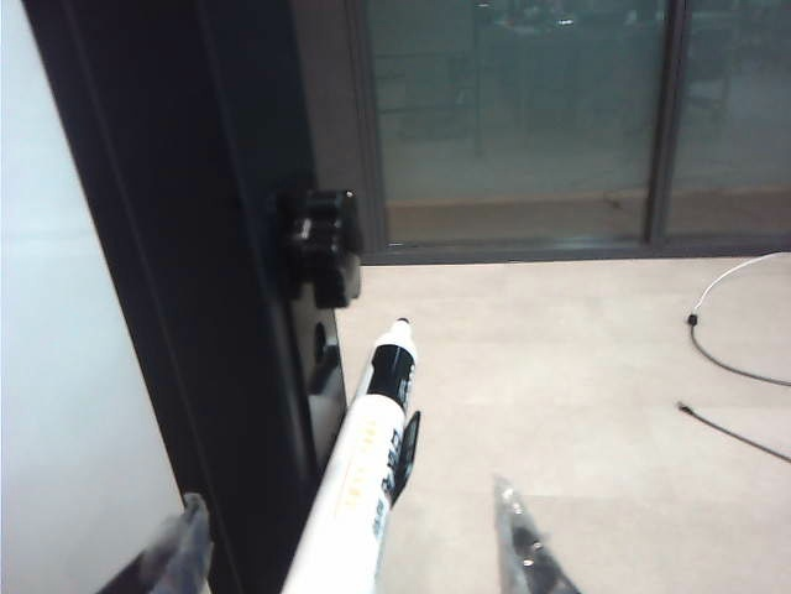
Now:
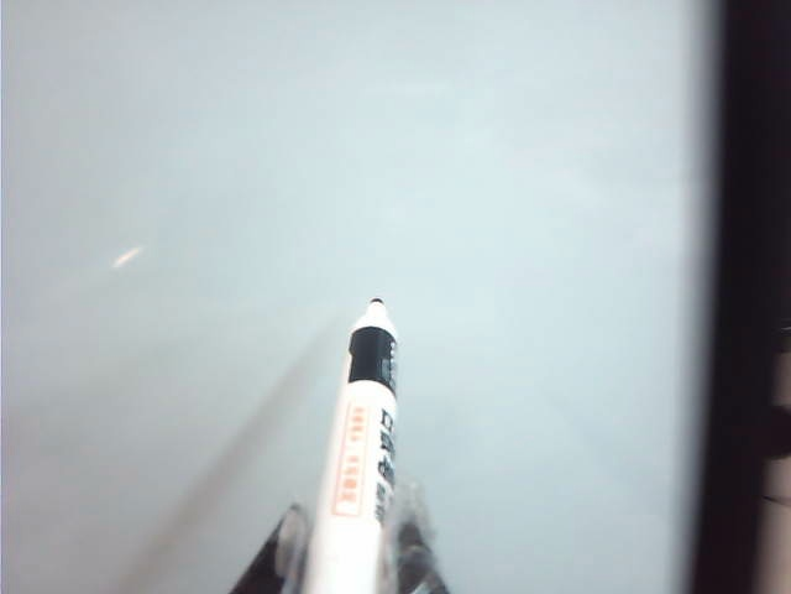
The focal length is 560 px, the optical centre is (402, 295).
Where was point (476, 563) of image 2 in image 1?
out of view
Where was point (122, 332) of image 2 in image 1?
out of view
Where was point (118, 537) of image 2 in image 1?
out of view
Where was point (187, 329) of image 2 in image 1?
out of view
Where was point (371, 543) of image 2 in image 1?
on the gripper
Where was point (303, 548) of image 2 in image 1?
on the gripper
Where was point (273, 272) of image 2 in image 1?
out of view
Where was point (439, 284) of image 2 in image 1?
out of view
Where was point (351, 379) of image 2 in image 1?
moved
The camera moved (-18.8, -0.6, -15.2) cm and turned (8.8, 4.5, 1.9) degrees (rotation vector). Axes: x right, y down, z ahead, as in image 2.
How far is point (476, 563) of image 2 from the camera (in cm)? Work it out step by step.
Same point in image 1: out of view, so can't triangulate
Depth by eye ≈ 29.5 cm
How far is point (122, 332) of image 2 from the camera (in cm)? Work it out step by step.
Same point in image 1: out of view, so can't triangulate
Depth by eye ≈ 26.2 cm
